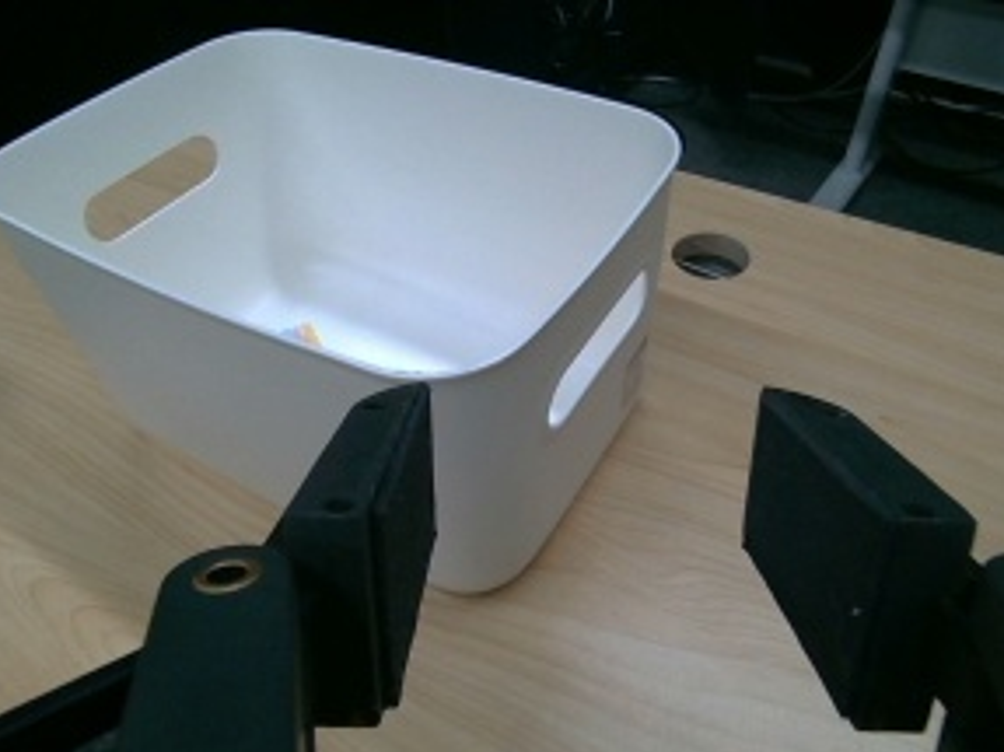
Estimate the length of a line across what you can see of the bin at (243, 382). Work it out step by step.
True size ≈ 21.8 cm
Opposite edges: (210, 464), (421, 58)
Apparent size = √((421 - 210)² + (464 - 58)²) = 458 px
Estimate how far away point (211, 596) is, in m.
0.065
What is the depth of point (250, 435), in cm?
31.1
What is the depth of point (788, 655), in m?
0.313
